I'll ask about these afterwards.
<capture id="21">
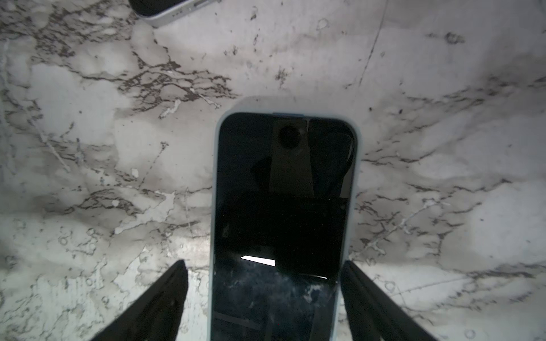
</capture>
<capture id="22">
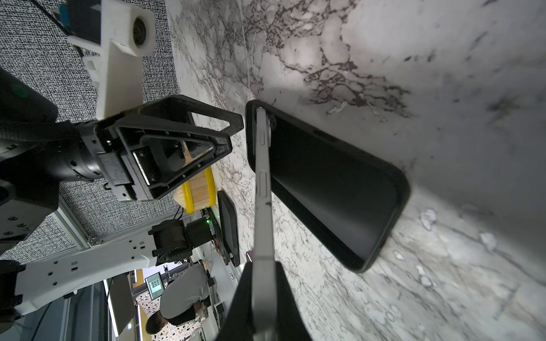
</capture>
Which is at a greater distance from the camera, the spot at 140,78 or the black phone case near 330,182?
the spot at 140,78
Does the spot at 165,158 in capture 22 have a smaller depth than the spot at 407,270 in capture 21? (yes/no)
no
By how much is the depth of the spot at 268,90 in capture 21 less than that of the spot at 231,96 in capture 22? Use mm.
140 millimeters
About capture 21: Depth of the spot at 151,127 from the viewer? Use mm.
around 112 millimeters
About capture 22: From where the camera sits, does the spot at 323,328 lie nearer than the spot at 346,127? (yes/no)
no
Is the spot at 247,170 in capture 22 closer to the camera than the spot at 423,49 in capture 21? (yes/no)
no
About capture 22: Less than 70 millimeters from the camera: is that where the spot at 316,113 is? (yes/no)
no
